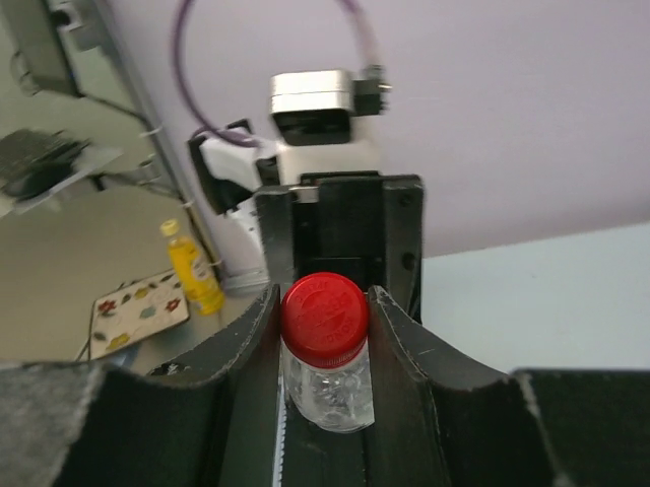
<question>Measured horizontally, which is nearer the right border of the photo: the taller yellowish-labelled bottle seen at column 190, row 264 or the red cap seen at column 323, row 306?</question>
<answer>the red cap</answer>
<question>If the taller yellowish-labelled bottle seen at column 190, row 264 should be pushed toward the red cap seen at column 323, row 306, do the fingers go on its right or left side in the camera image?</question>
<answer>left</answer>
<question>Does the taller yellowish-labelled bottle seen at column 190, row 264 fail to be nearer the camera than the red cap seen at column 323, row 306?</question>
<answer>yes</answer>
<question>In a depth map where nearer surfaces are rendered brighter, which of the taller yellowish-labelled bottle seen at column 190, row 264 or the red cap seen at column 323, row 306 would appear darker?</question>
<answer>the taller yellowish-labelled bottle</answer>
